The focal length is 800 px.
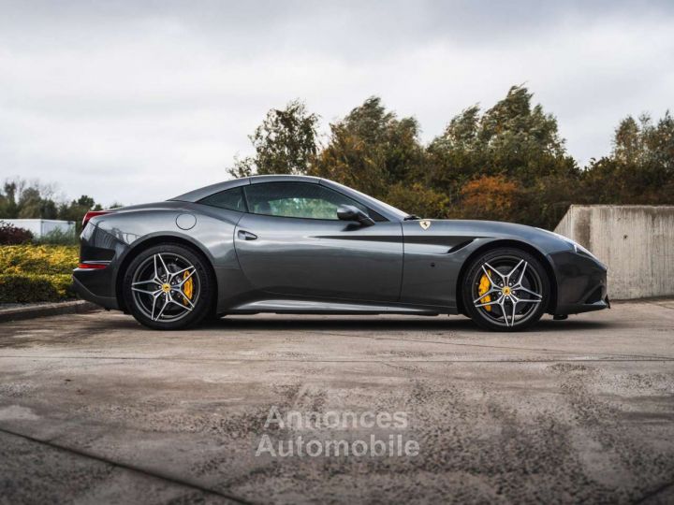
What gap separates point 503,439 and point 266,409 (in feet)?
3.46

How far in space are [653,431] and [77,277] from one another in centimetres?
521

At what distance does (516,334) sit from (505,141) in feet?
146

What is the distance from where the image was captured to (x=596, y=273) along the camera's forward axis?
668cm

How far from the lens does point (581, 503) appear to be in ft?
7.51

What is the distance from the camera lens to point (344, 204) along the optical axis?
6.77m

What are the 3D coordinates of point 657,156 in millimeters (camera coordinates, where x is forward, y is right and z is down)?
(29922, 12033, -3601)

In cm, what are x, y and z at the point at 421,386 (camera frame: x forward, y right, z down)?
(396, 42, 67)

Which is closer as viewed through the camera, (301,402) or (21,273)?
(301,402)

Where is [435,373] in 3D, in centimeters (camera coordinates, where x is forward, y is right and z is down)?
(433, 54, 66)

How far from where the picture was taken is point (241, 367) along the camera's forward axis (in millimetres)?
4582

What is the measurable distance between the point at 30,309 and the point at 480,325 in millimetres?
4687

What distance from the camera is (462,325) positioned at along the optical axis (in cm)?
709

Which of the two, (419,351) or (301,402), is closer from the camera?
(301,402)

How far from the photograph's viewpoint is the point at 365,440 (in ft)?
9.76

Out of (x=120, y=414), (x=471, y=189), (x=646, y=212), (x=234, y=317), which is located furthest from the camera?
(x=471, y=189)

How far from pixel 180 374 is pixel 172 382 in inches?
10.0

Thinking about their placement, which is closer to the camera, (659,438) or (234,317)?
(659,438)

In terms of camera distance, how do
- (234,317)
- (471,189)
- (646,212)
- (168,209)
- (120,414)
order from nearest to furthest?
(120,414) → (168,209) → (234,317) → (646,212) → (471,189)

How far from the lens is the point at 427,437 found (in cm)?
299

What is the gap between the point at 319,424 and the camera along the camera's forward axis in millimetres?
3207

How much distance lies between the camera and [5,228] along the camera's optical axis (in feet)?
62.1

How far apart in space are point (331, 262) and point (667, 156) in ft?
74.4
